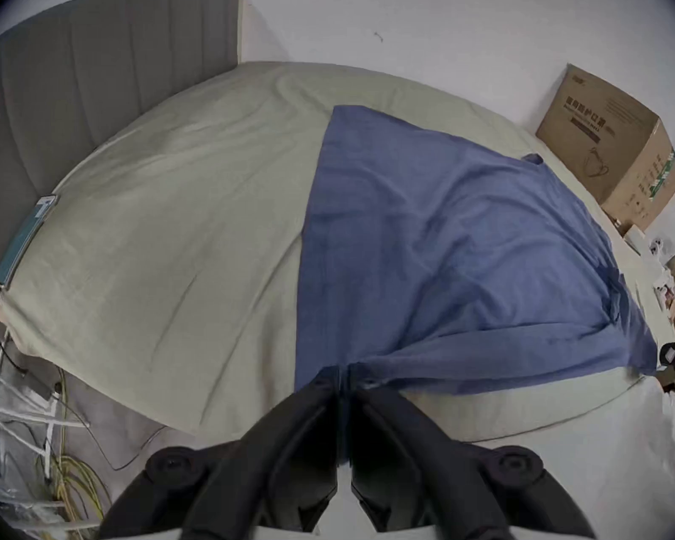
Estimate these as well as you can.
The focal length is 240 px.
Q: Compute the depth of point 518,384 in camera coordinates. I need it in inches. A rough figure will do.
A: 6 inches.
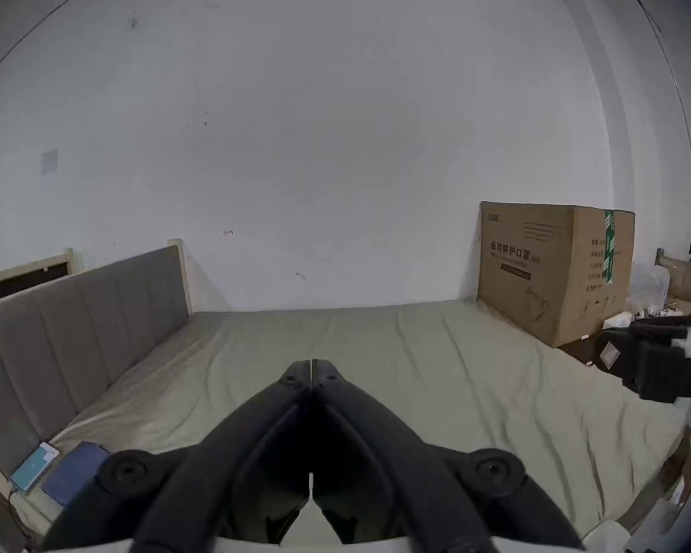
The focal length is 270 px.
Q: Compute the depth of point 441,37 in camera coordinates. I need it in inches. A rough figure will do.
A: 38 inches.
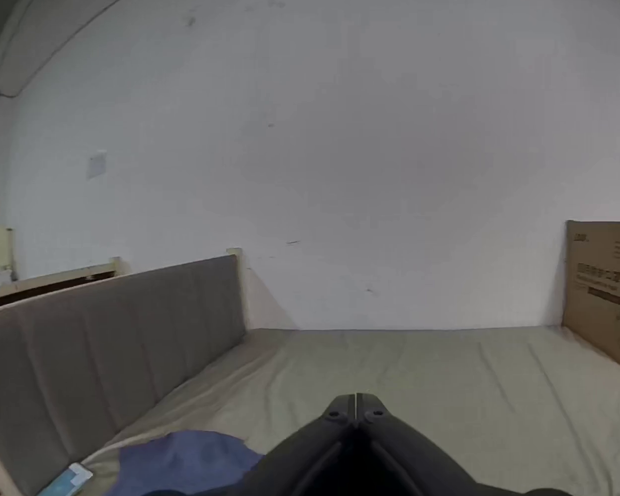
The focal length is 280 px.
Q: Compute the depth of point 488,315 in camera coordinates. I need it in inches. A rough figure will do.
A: 40 inches.
